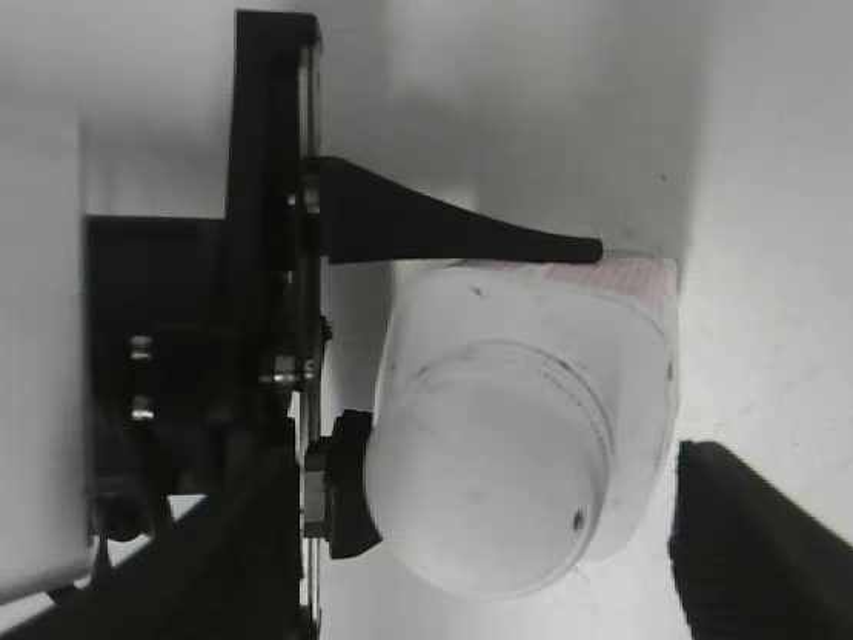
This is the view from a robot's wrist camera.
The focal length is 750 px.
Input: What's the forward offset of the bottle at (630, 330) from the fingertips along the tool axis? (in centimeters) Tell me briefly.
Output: Looking down the gripper's axis, the fingertips are behind the bottle at (630, 330) by 2.2cm.
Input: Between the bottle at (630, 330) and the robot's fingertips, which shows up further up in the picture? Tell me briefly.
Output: In the picture, the bottle at (630, 330) appears further up.
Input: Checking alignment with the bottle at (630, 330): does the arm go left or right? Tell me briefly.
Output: Measured against the claw, the bottle at (630, 330) lies right.
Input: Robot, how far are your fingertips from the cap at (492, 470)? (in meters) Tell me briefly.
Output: The cap at (492, 470) sits 0.008m from the gripper's fingertips.
